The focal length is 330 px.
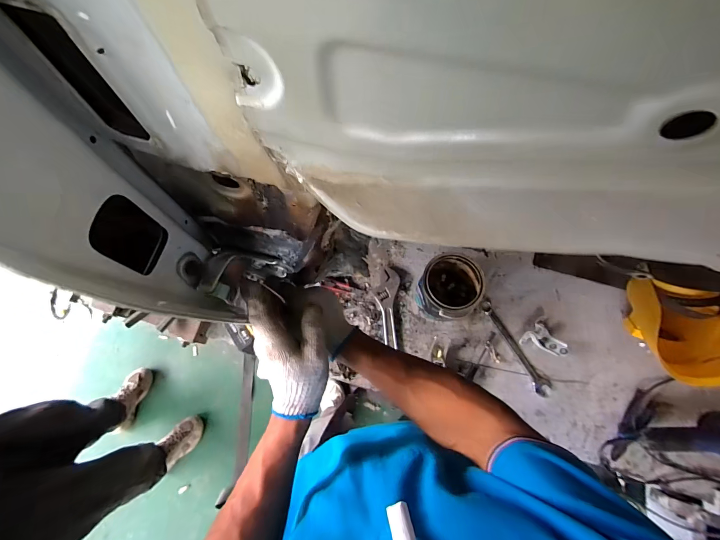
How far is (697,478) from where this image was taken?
803mm

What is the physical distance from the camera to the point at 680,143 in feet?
0.335

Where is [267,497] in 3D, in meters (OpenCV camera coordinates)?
(-0.100, 0.246, 0.352)

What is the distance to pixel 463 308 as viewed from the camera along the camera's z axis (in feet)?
2.682

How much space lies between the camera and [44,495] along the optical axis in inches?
26.74

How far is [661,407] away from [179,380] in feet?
5.550

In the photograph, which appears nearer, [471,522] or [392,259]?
[471,522]

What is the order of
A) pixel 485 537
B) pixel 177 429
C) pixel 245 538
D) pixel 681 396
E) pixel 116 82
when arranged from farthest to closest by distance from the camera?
pixel 177 429 > pixel 681 396 > pixel 245 538 > pixel 485 537 > pixel 116 82

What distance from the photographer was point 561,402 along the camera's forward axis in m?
0.870

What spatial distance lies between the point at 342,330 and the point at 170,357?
4.334ft

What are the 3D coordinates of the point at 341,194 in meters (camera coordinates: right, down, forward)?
(-0.010, -0.038, 0.165)

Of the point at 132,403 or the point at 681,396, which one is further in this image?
the point at 132,403

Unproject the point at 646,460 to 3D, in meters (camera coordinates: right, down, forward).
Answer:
(0.725, 0.484, 0.825)

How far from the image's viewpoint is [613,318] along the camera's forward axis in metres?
0.912

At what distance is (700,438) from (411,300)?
2.363ft

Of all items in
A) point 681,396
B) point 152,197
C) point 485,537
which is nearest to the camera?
point 485,537

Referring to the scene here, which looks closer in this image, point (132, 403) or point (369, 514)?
point (369, 514)

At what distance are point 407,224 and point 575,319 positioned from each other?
97.8 cm

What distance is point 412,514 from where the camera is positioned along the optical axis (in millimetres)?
267

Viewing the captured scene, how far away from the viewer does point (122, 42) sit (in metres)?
0.131

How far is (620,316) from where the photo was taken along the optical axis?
2.995ft

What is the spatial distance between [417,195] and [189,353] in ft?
5.224

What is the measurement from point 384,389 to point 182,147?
14.10 inches
